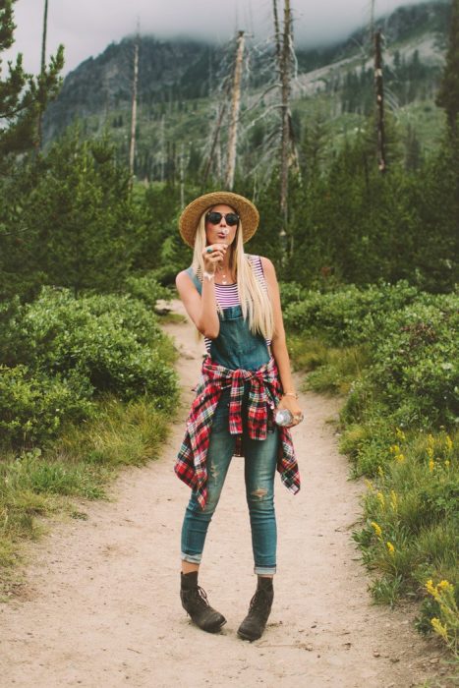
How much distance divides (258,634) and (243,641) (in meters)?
0.10

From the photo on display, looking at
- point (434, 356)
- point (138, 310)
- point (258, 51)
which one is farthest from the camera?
point (258, 51)

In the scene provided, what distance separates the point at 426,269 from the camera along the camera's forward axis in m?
13.7

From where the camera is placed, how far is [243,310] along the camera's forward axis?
3.50 m

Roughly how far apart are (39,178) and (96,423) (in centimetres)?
276

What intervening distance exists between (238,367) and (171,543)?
2.47 m

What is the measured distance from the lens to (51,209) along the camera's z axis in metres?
6.88

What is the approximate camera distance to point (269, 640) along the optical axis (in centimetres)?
374

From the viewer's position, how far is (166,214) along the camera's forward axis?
33031 millimetres

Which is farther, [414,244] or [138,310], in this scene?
[414,244]

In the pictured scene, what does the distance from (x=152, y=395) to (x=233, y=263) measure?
5.24m

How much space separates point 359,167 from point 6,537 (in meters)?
29.5

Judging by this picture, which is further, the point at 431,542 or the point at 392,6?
the point at 392,6

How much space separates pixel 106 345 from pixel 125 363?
13.4 inches

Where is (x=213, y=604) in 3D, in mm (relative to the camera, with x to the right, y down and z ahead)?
(-101, 1681, 4297)

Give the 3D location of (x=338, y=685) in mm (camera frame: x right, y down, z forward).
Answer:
(526, 1647, 3217)

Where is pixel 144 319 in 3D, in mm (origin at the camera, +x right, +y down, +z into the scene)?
(-1434, -408, 11312)

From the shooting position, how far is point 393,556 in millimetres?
4207

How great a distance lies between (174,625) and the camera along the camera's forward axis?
12.8 ft

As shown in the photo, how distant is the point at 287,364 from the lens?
371 cm

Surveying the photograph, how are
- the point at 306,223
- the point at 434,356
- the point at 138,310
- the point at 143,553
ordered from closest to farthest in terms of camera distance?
the point at 143,553
the point at 434,356
the point at 138,310
the point at 306,223

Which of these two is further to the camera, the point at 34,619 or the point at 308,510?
the point at 308,510

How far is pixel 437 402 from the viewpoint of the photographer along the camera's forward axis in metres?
6.93
